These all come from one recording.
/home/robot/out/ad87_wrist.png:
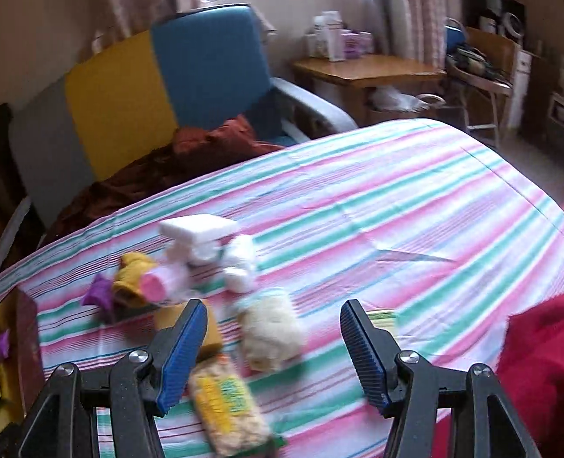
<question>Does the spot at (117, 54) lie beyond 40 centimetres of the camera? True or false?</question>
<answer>True</answer>
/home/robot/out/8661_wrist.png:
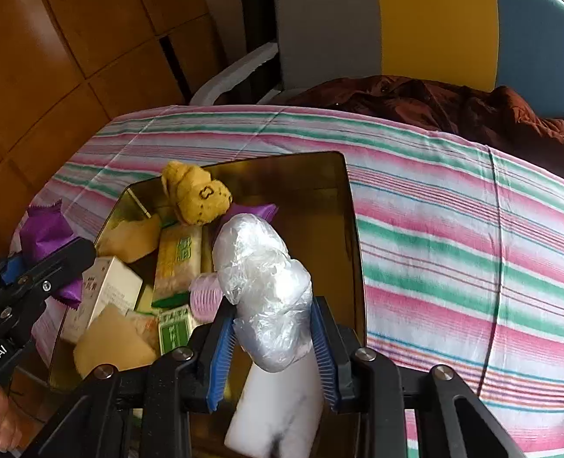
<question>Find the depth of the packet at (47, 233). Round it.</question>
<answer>10 centimetres</answer>
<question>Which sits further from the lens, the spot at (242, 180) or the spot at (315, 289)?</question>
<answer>The spot at (242, 180)</answer>
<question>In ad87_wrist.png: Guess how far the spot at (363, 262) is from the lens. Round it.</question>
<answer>30 centimetres</answer>
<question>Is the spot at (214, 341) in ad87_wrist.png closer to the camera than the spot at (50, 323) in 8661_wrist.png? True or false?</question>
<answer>True</answer>
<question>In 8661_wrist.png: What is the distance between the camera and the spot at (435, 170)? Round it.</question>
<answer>28 centimetres</answer>
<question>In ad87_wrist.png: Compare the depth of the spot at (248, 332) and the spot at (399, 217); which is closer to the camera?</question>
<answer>The spot at (248, 332)</answer>
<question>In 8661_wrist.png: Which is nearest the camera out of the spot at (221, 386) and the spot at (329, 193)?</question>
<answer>The spot at (221, 386)</answer>
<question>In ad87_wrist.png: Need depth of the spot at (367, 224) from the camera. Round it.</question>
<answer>34 centimetres</answer>
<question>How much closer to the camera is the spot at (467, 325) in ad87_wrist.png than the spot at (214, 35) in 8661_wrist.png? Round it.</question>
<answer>88 centimetres</answer>
